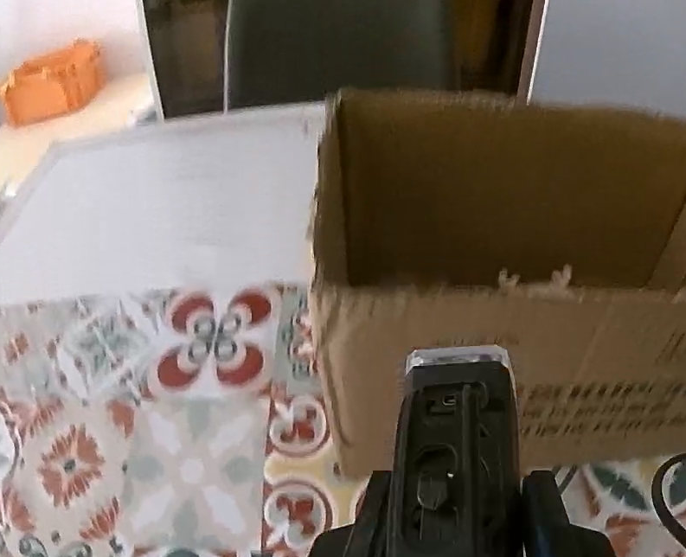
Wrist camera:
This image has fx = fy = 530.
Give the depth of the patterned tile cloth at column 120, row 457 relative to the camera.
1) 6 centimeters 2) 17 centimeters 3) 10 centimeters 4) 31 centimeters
4
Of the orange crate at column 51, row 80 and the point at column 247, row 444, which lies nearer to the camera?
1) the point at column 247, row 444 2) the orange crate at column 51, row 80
1
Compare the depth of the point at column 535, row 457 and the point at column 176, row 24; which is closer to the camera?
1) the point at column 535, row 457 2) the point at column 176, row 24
1
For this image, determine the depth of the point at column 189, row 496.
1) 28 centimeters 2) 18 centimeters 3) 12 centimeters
1
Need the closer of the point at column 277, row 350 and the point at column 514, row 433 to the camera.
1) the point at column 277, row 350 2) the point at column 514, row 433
2
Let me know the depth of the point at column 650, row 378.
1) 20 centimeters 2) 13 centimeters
1
